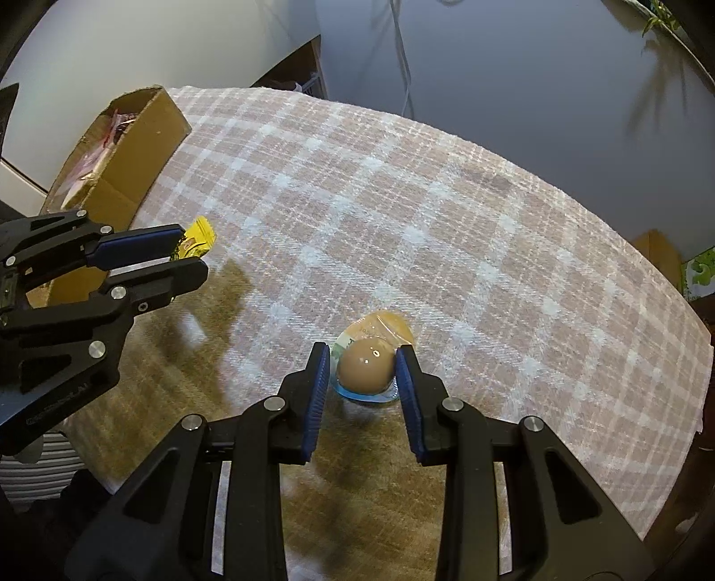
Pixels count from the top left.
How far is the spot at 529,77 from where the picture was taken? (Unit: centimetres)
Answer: Roughly 33.1 cm
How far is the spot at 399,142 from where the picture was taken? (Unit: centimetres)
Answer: Roughly 17.6 cm
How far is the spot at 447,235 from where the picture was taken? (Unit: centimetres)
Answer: Roughly 15.5 cm
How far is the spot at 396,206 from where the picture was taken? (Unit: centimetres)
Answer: Roughly 16.3 cm
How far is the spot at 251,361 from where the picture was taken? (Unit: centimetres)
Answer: Roughly 14.6 cm
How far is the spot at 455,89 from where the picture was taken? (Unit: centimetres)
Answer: Roughly 46.1 cm
